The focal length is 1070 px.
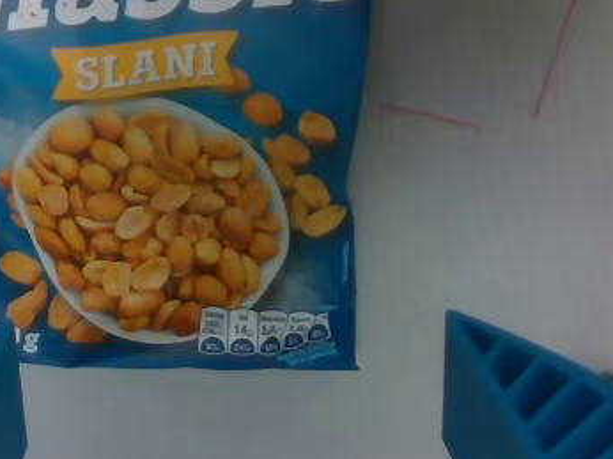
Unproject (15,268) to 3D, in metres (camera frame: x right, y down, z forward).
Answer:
(-0.098, 0.013, 0.353)

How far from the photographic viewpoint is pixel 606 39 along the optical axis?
0.35m

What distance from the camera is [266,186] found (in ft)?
1.08

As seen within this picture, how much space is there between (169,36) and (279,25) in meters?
0.03

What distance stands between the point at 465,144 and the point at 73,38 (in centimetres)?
13.3

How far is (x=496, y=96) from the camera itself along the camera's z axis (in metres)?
0.35

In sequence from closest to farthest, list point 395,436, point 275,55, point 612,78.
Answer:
1. point 275,55
2. point 612,78
3. point 395,436

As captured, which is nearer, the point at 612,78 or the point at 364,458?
the point at 612,78

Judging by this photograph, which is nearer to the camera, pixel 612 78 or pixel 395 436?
pixel 612 78

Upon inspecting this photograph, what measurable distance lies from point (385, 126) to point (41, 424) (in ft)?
0.56

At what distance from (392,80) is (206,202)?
0.07 metres

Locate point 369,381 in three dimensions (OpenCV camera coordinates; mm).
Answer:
(23, 56, 396)

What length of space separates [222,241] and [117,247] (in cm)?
3.4

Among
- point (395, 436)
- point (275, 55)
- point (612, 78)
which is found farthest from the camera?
point (395, 436)

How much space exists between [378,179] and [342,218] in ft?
0.10

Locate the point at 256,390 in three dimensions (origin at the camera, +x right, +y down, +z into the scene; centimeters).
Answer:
(-1.9, 6.0, 39.6)

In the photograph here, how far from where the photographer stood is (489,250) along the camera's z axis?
377 millimetres

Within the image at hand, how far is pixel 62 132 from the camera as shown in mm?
322

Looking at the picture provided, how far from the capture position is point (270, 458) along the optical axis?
40.8cm

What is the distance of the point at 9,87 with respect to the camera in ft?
1.04

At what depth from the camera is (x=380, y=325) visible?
38.7 cm

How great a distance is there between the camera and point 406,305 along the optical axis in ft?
1.26

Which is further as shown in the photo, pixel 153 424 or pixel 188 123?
pixel 153 424
